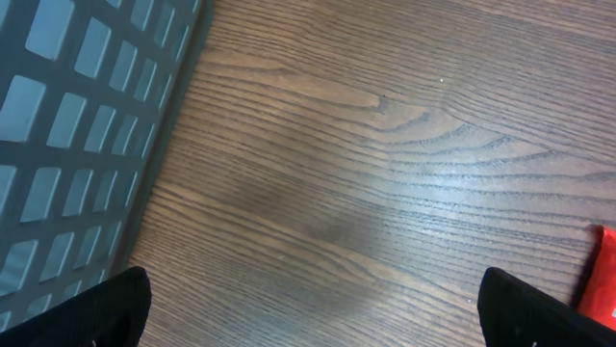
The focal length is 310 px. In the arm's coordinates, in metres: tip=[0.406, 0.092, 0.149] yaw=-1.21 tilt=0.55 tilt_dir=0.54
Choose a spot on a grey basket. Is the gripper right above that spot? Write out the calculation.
Grey basket: at (99, 57)
Where the gripper would land: (329, 232)
Error right in the image ~ -0.107 m
Error up in the image ~ 0.095 m
Image right, in the arm's axes = (cos(yaw), sin(yaw)) = (cos(-1.21), sin(-1.21)) = (0.353, -0.936)
Image up, in the arm's axes = (-sin(yaw), cos(yaw)) = (0.936, 0.353)
Move = error right * image right + error up * image up = -0.107 * (0.353, -0.936) + 0.095 * (0.936, 0.353) = (0.051, 0.134) m
Target = tip + move = (0.406, 0.092) + (0.051, 0.134) = (0.457, 0.226) m
Distance to move = sqrt(0.051**2 + 0.134**2) = 0.143 m
Lined up (within 0.02 m)? 0.143 >= 0.02, so no
